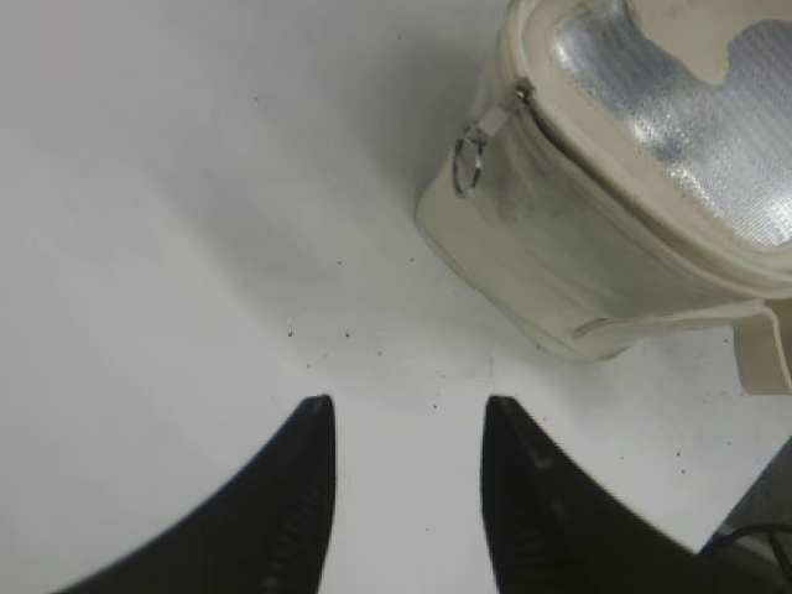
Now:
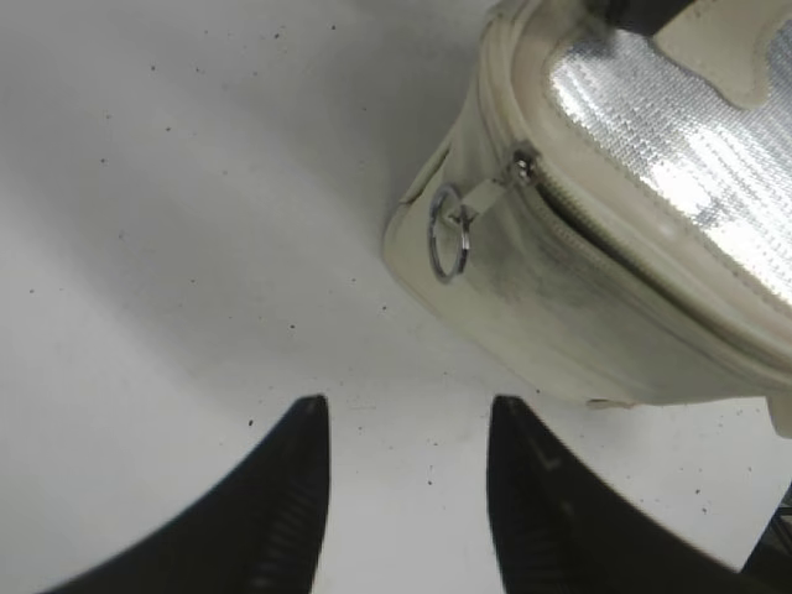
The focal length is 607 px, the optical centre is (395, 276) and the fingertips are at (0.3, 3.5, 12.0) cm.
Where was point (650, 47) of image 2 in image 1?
[634, 31]
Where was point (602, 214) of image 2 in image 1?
[577, 136]
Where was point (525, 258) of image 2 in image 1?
[520, 176]
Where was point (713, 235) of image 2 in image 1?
[668, 167]
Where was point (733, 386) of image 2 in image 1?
[681, 289]
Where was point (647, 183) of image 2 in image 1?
[620, 125]
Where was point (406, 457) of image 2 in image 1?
[417, 385]
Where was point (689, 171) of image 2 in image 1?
[656, 122]
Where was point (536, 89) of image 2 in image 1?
[540, 46]
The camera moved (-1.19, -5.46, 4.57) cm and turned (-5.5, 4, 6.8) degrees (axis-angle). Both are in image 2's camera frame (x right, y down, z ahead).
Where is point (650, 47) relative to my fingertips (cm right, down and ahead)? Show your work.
Same point in image 1: (634, 31)
Lens distortion: small
With the camera's turn undone = (634, 31) rotated by (5.5, -4, -6.8) degrees = (562, -58)
Parallax in y = -58 - 47 = -105 px
Pixels from centre = -58 - 276 = -334 px
Depth = (focal length * move down - pixels from centre * move ahead) / parallax = (607 * (-5.46) - (-334) * 4.57) / (-105) = (-3314.22 - (-1526.38)) / (-105) = -1787.84 / (-105) = 17.0 cm
Right of the camera: about 7.0 cm
Down from the camera: about -6.3 cm
From the fingertips = (right, down, depth) - fingertips = (7.0, -6.3, 17.0) - (0.3, 3.5, 12.0) = (6.7, -9.8, 5.0) cm
Between the fingers? no
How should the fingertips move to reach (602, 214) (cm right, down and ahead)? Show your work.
Same point in image 1: (577, 136)
Lens distortion: small
With the camera's turn undone = (577, 136) rotated by (5.5, -4, -6.8) degrees = (515, 58)
Parallax in y = 58 - 214 = -156 px
Pixels from centre = 58 - 276 = -218 px
Depth = (focal length * move down - pixels from centre * move ahead) / parallax = (607 * (-5.46) - (-218) * 4.57) / (-156) = (-3314.22 - (-996.26)) / (-156) = -2317.96 / (-156) = 14.9 cm
Right of the camera = (x - centre x) * depth / focal length = (602 - 395) * 14.9 / 607 = 5.1 cm
Down from the camera = (y - centre y) * depth / focal length = (214 - 276) * 14.9 / 607 = -1.5 cm
From the fingertips = (right, down, depth) - fingertips = (5.1, -1.5, 14.9) - (0.3, 3.5, 12.0) = (4.8, -5.0, 2.9) cm
Between the fingers? no
